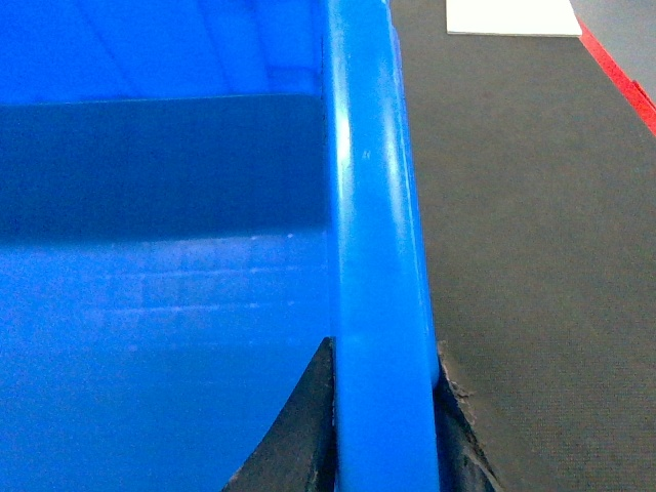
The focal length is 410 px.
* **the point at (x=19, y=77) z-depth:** 275 millimeters
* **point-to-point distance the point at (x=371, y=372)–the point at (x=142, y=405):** 197 millimeters
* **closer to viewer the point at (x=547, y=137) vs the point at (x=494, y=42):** the point at (x=547, y=137)
